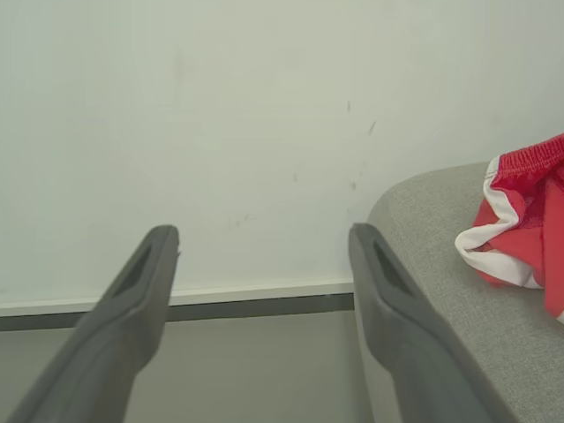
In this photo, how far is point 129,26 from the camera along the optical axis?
0.580m

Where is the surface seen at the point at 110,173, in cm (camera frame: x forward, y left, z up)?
(67.8, 27.2, 6.0)

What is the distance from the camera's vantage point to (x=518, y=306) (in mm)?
295

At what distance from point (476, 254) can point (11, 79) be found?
2.153ft

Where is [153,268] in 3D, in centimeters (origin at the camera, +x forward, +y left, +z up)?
(9.6, 2.9, -1.3)

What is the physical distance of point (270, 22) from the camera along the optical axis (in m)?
0.569

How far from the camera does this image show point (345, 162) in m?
0.650

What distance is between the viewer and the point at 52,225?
72.7 centimetres

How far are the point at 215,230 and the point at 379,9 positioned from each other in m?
0.408

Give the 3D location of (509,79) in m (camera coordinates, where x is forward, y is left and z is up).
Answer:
(0.584, -0.308, 0.178)

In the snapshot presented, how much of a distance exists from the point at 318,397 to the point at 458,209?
380 mm

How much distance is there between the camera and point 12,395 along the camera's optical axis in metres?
0.690

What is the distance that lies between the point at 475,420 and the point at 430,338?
0.056 ft

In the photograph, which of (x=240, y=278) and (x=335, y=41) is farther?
(x=240, y=278)

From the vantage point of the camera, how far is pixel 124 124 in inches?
25.24

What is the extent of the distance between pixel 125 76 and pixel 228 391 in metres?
0.500

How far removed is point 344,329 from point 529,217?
473 millimetres

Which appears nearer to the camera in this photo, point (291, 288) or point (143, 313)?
point (143, 313)

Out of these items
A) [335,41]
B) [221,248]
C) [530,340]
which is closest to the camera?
[530,340]

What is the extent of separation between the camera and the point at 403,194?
48.3 cm

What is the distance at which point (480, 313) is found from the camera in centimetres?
30.6

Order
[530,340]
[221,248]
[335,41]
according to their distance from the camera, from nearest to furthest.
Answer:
[530,340] → [335,41] → [221,248]

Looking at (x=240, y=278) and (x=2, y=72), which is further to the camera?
(x=240, y=278)
